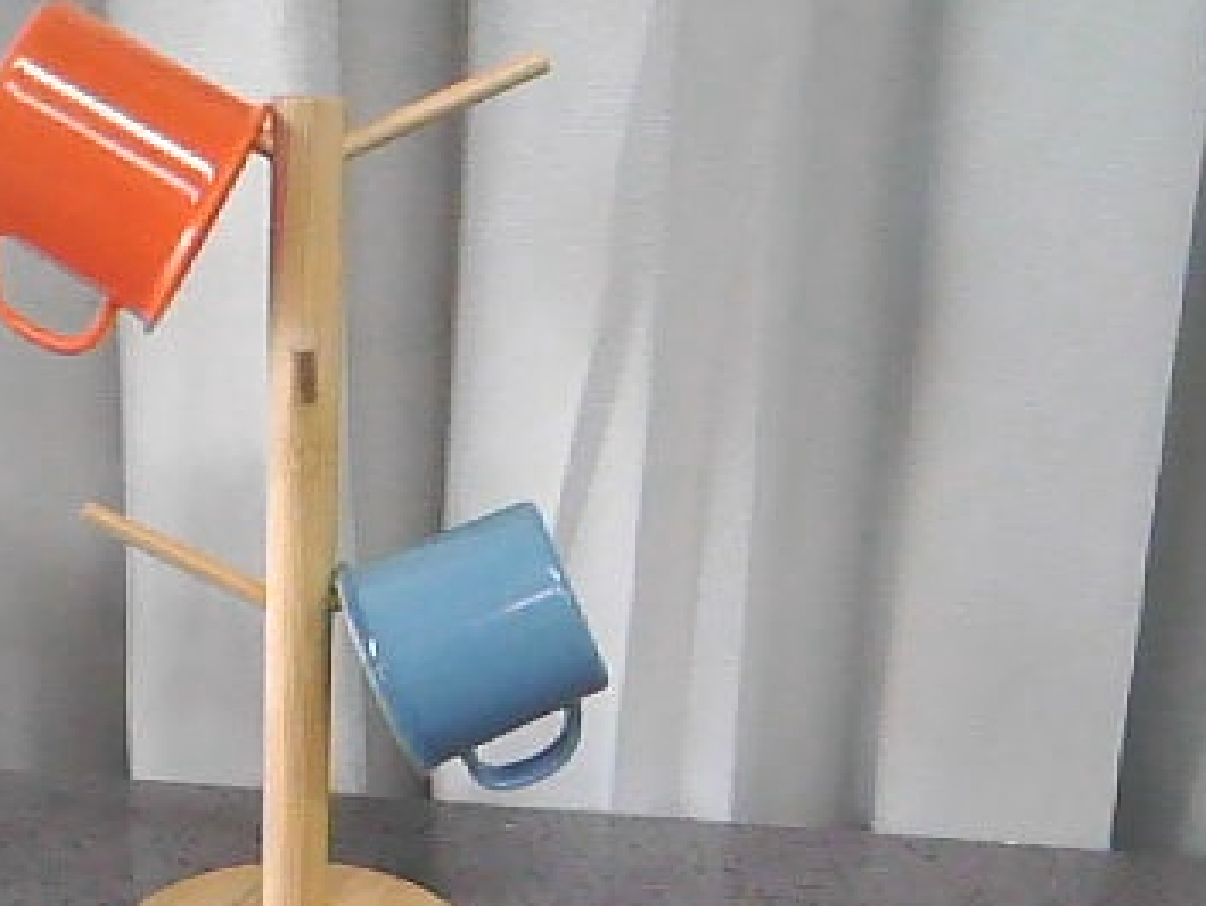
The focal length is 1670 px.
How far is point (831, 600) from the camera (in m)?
0.67
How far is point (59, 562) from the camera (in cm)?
71.5
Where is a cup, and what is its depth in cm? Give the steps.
Location: (466, 623)
Opposite edges: (378, 698), (581, 616)
Size in the image = sqrt((581 - 378)**2 + (698 - 616)**2) = 219 px
Real size ~ 6.6 cm
Depth = focal length * real size / size in the image = 1670 * 6.6 / 219 = 50.3 cm
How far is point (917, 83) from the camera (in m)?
0.59
